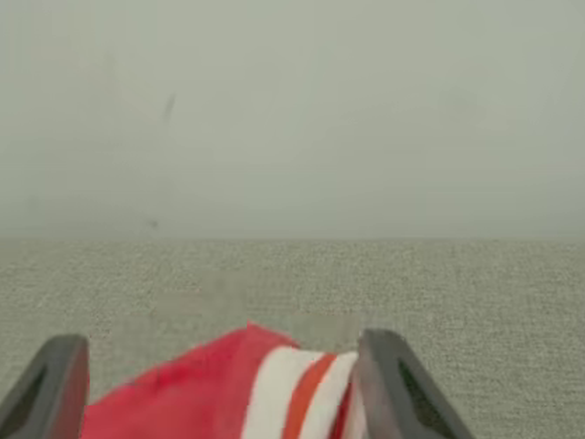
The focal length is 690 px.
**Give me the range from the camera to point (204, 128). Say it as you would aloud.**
Forty-seven centimetres

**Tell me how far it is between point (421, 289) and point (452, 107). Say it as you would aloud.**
Nineteen centimetres

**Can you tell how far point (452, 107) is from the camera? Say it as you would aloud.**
Forty-four centimetres

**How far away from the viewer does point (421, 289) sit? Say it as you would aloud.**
Twenty-nine centimetres

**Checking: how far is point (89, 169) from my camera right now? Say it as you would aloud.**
Forty-nine centimetres

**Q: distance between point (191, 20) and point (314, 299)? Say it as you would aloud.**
Twenty-two centimetres

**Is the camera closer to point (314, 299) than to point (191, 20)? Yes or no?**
Yes

